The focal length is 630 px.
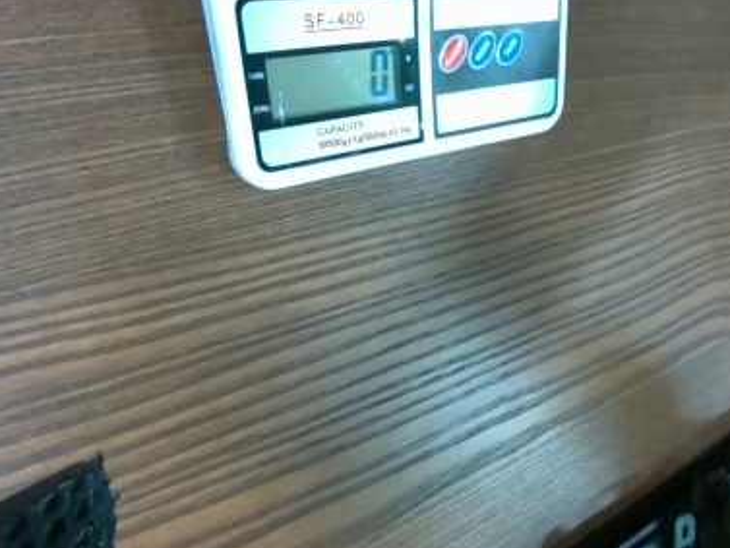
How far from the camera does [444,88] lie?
0.24 metres

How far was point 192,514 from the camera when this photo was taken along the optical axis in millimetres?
241

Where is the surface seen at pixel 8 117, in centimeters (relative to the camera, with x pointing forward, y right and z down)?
(19.0, -10.2, -4.5)

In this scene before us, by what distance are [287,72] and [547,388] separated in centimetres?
21.1

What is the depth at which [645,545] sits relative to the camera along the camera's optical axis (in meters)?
0.38

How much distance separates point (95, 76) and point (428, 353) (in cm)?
16.8

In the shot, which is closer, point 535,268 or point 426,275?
point 426,275

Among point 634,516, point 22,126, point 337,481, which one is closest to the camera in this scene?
point 22,126

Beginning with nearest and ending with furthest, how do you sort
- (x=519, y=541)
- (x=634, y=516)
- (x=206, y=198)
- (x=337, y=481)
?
(x=206, y=198), (x=337, y=481), (x=519, y=541), (x=634, y=516)

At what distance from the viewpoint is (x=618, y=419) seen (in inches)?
14.21

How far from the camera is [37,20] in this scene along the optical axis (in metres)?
0.19

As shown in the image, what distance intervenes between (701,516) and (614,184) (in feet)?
0.76

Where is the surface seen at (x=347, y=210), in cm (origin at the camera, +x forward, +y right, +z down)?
(24.9, -0.6, -2.5)

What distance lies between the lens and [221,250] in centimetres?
22.8

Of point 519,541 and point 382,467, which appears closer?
point 382,467

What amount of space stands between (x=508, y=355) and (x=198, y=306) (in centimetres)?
15.4

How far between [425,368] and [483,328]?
0.04m

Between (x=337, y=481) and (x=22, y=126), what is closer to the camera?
(x=22, y=126)

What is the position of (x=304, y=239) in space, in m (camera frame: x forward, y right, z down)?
(0.242, -0.022, -0.013)

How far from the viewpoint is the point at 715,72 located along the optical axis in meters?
0.35

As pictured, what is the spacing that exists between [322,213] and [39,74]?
101 millimetres

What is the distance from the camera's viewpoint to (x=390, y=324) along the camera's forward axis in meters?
0.27

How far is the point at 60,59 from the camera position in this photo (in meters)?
0.19
